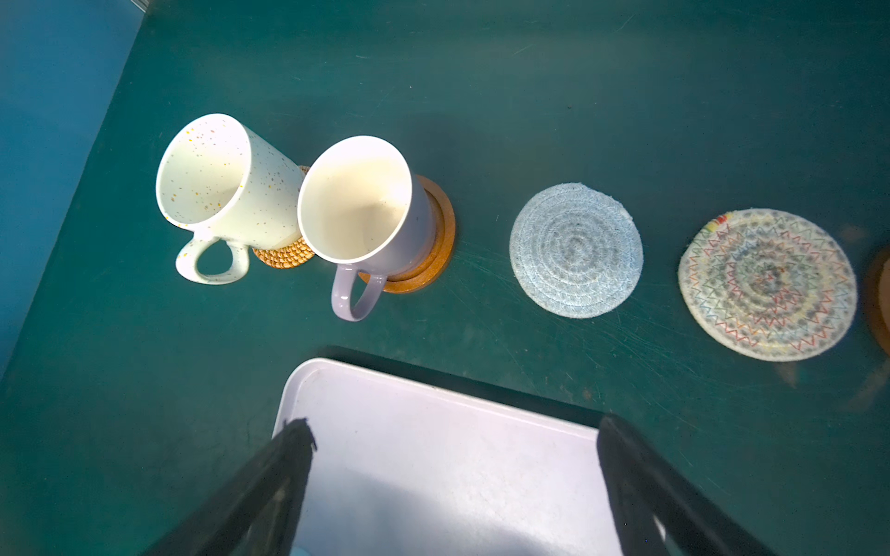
**Is the brown wooden coaster at pixel x=441, y=241 or the orange woven coaster at pixel x=286, y=255 nearer my end effector? Tell me briefly.**
The brown wooden coaster is the closer one.

